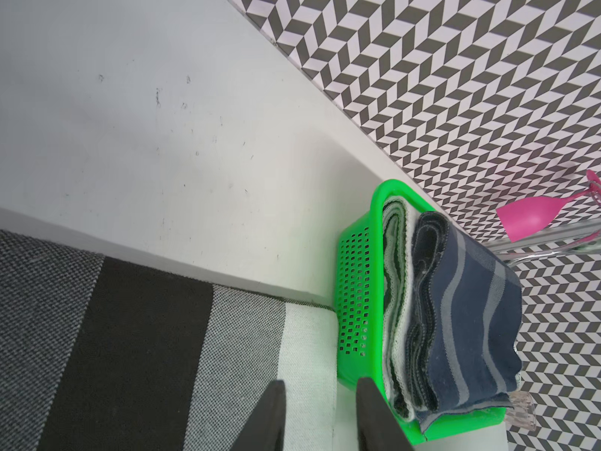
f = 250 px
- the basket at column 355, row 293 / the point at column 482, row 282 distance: 208 millimeters.
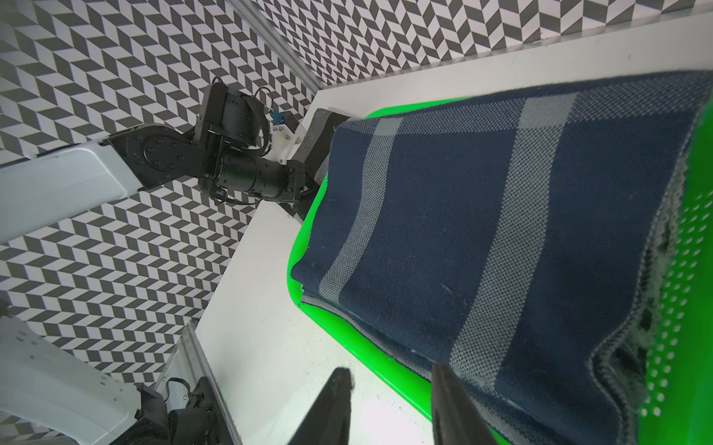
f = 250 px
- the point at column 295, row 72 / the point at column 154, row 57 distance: 316 millimeters.
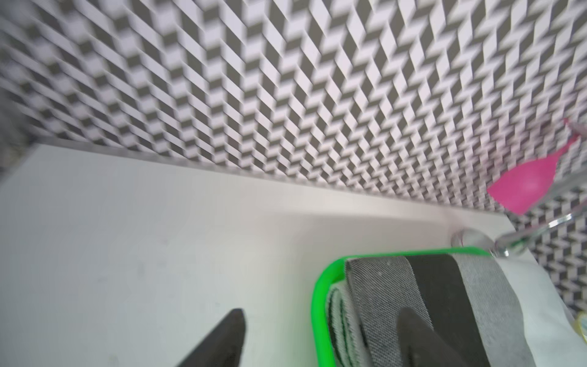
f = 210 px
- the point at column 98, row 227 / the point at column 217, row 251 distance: 176 millimeters.
